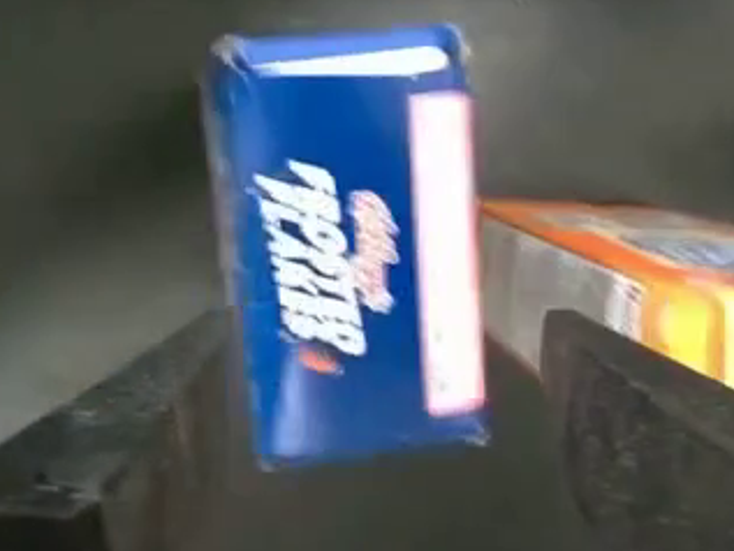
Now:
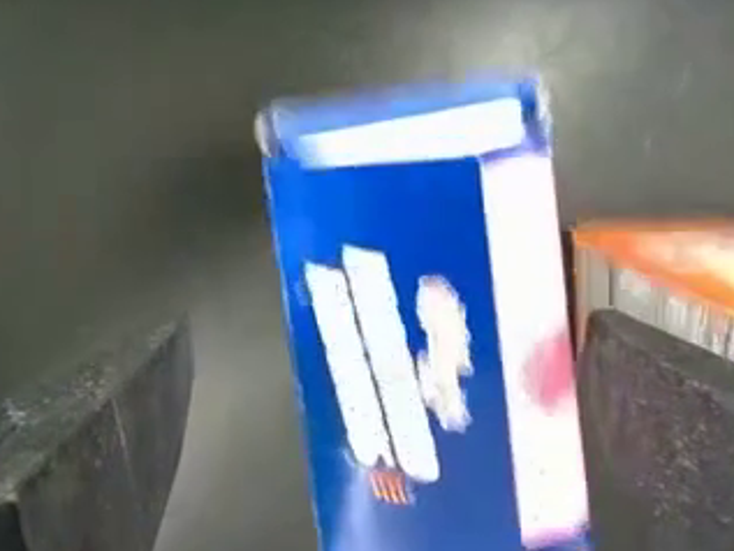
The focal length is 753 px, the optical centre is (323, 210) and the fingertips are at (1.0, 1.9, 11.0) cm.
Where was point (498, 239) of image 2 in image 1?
[420, 163]
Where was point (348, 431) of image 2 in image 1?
[289, 312]
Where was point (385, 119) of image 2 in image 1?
[327, 55]
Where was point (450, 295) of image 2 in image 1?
[377, 202]
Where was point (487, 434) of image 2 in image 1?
[404, 318]
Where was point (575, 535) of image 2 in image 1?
[472, 410]
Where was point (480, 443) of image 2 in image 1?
[398, 325]
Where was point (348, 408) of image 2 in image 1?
[290, 292]
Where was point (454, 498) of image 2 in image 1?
[376, 374]
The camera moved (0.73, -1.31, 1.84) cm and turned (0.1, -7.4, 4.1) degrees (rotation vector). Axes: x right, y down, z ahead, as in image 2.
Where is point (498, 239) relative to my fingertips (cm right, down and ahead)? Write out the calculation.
Same point in image 1: (420, 163)
Lens distortion: small
Without the rotation = (420, 163) rotated by (-0.1, 7.4, -4.1) degrees = (517, 153)
Disparity in y = 153 - 239 = -86 px
Pixels from centre = 153 - 210 = -57 px
Depth = (focal length × move down - pixels from centre × move ahead) / disparity = (753 × (-1.31) - (-57) × 1.84) / (-86) = (-986.43 - (-104.88)) / (-86) = -881.55 / (-86) = 10.3 cm
Right of the camera = (x - centre x) × depth / focal length = (498 - 323) × 10.3 / 753 = 2.4 cm
Down from the camera = (y - centre y) × depth / focal length = (239 - 210) × 10.3 / 753 = 0.4 cm
Offset = (right, down, depth) - fingertips = (2.4, 0.4, 10.3) - (1.0, 1.9, 11.0) = (1.4, -1.5, -0.7) cm
If I closed now, would that point be between the fingertips? maybe
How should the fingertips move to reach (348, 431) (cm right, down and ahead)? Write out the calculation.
Same point in image 1: (289, 312)
Lens distortion: small
Without the rotation = (289, 312) rotated by (-0.1, 7.4, -4.1) degrees = (394, 312)
Disparity in y = 312 - 431 = -119 px
Pixels from centre = 312 - 210 = 102 px
Depth = (focal length × move down - pixels from centre × move ahead) / disparity = (753 × (-1.31) - 102 × 1.84) / (-119) = (-986.43 - 187.68) / (-119) = -1174.11 / (-119) = 9.9 cm
Right of the camera = (x - centre x) × depth / focal length = (348 - 323) × 9.9 / 753 = 0.3 cm
Down from the camera = (y - centre y) × depth / focal length = (431 - 210) × 9.9 / 753 = 2.9 cm
Offset = (right, down, depth) - fingertips = (0.3, 2.9, 9.9) - (1.0, 1.9, 11.0) = (-0.7, 1.0, -1.1) cm
If I closed now, would that point be between the fingertips? yes
